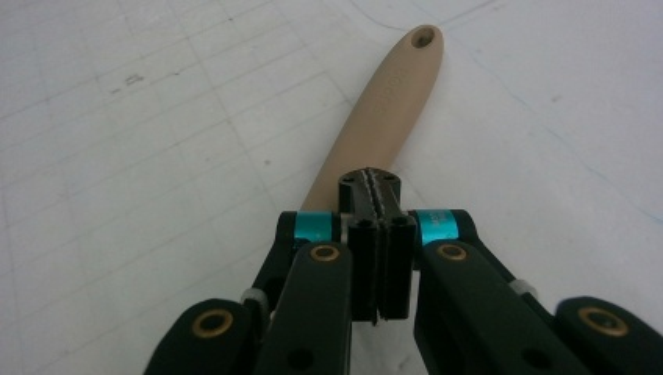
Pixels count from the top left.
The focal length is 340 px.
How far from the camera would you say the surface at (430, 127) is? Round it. 13 centimetres.
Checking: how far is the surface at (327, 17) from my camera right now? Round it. The camera is 17 centimetres from the surface at (327, 17).
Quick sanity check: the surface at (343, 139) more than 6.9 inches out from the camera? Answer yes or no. no
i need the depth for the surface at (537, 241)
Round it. 11 centimetres from the camera.
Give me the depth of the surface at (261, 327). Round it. It's about 6 centimetres away.
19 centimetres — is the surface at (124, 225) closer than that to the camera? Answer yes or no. yes
